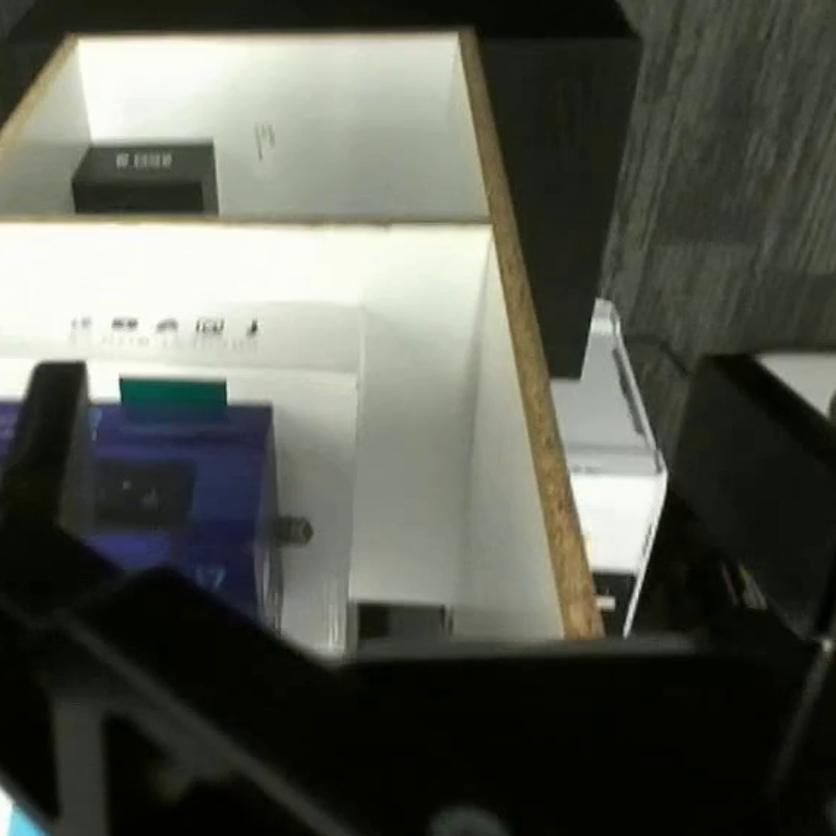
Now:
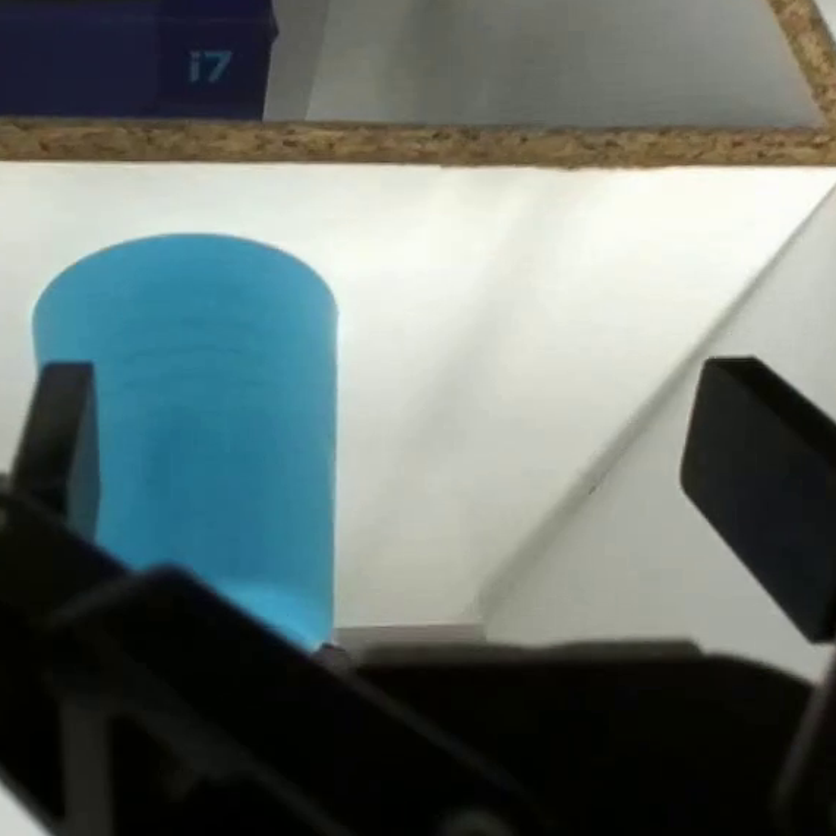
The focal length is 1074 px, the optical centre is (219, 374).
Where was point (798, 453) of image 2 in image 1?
on the gripper
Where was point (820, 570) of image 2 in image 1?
on the gripper
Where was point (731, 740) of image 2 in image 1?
on the gripper
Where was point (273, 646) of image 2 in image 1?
on the gripper
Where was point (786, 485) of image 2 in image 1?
on the gripper
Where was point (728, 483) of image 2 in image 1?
on the gripper
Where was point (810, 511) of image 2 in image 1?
on the gripper
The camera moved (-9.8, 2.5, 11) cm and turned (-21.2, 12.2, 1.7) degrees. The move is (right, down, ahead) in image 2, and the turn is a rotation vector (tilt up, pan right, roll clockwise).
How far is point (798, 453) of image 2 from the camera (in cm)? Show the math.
Same point in image 1: it moves with the camera, so can't triangulate
Estimated depth ≈ 13.4 cm
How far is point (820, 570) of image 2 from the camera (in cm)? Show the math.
Same point in image 1: it moves with the camera, so can't triangulate
Estimated depth ≈ 13.1 cm
